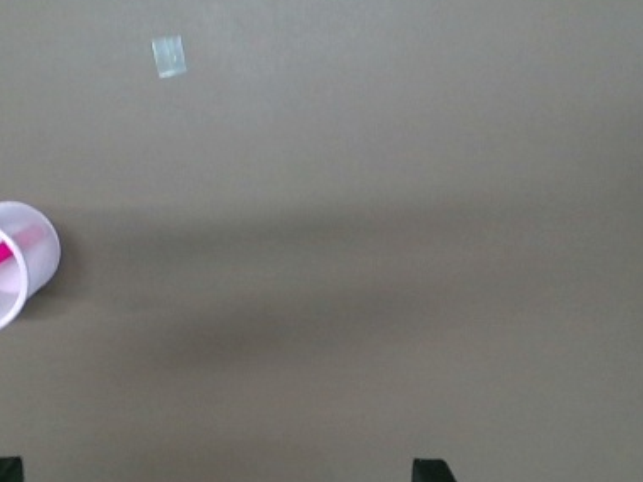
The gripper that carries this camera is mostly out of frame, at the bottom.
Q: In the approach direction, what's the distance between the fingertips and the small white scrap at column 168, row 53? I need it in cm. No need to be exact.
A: 39 centimeters in the pointing direction.
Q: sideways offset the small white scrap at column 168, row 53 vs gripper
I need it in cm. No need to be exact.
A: Should be 7 centimeters left.
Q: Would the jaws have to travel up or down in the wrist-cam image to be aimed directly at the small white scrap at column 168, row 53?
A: Go up to aim at the small white scrap at column 168, row 53.
